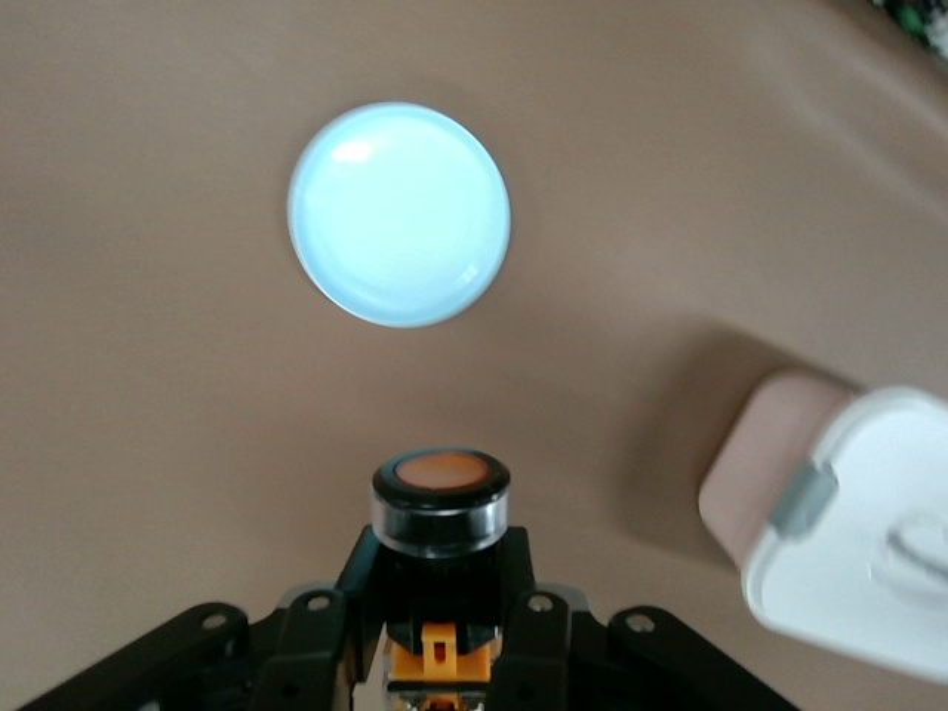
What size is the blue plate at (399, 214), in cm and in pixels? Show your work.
True size ≈ 19.1 cm
Opposite edges: (298, 164), (500, 265)
Size in pixels = sqrt((500 - 298)^2 + (265 - 164)^2) = 226 px
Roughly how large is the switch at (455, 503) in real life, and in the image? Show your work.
True size ≈ 3.4 cm
Opposite edges: (372, 503), (507, 503)
Size in pixels = 507 - 372 = 135 px
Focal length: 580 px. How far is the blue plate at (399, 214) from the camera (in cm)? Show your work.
Distance = focal length * true size / size in pixels = 580 * 19.1 / 226 = 49.0 cm
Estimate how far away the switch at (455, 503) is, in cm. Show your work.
Distance = focal length * true size / size in pixels = 580 * 3.4 / 135 = 14.6 cm
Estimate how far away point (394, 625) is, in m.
0.147
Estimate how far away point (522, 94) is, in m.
0.495
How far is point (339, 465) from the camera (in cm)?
56.8
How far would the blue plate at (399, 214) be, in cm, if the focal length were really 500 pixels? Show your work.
Distance = focal length * true size / size in pixels = 500 * 19.1 / 226 = 42.3 cm
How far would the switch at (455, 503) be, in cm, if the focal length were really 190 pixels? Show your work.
Distance = focal length * true size / size in pixels = 190 * 3.4 / 135 = 4.8 cm
